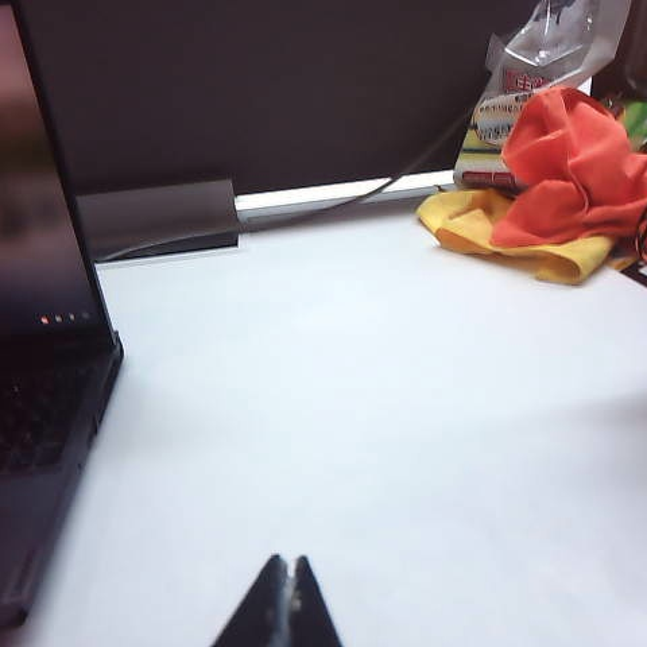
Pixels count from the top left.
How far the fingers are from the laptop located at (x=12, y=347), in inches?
~17.2 inches
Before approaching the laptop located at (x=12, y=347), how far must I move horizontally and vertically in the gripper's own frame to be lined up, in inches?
9.6 inches left and 6.9 inches down
